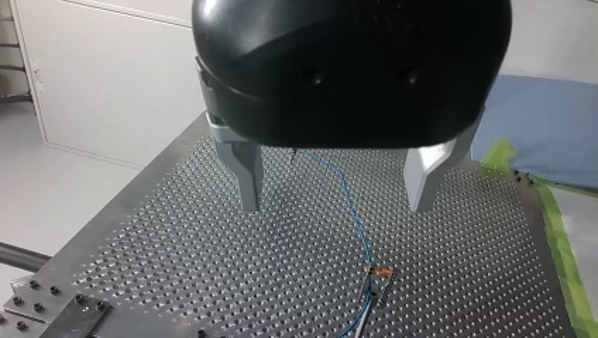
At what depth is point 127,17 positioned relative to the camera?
154.3 cm

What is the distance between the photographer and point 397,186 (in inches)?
36.28

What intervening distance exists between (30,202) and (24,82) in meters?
0.73

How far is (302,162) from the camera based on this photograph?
945mm

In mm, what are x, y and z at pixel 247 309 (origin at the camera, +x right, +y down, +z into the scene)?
(-80, 179, 606)

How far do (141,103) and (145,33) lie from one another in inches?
11.87

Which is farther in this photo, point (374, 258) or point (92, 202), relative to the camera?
point (92, 202)

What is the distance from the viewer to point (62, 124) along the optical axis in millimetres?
1909

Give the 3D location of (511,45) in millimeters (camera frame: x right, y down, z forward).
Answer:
(679, -448, 1409)

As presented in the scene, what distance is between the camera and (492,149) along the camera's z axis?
1.07 m

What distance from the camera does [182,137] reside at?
0.95 meters

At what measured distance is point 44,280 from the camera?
0.59 metres

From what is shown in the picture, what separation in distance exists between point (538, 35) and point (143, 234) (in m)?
1.33

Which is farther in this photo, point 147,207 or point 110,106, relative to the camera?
point 110,106

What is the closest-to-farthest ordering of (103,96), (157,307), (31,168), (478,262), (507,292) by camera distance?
(157,307) < (507,292) < (478,262) < (103,96) < (31,168)

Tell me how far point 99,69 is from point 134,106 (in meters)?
0.19

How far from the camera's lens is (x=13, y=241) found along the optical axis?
1552 millimetres

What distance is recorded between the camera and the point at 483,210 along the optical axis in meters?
0.90

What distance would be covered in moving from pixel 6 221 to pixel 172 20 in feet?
3.23

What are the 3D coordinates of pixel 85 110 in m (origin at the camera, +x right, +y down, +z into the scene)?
(-0.931, -0.307, 1.834)

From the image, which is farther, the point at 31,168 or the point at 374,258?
the point at 31,168

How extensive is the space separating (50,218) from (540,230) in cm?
166.6

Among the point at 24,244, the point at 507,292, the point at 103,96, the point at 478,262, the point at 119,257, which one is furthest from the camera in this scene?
the point at 103,96
